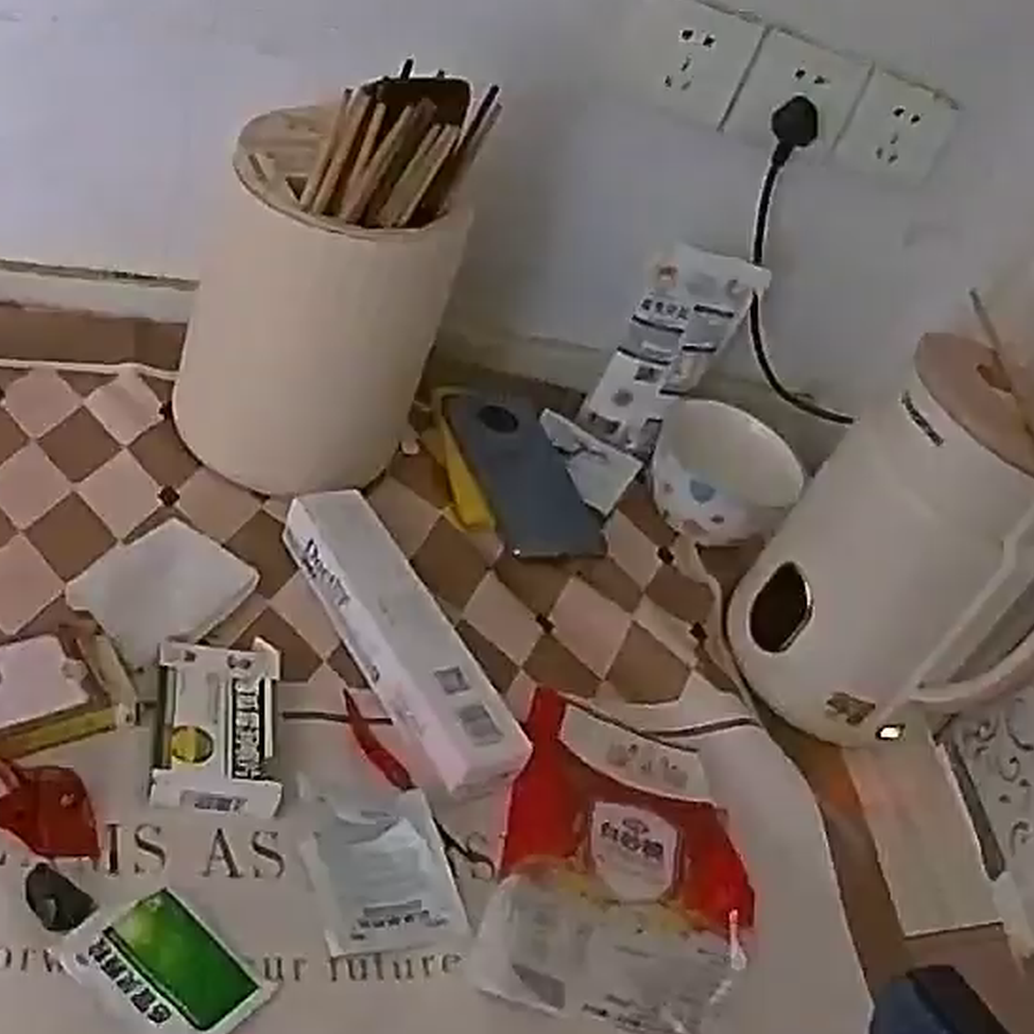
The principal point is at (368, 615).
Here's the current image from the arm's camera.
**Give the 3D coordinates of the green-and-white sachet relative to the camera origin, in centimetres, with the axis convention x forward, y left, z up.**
[38.8, 6.8, -12.4]

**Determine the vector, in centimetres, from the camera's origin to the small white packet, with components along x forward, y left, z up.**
[44.1, -0.6, -10.0]

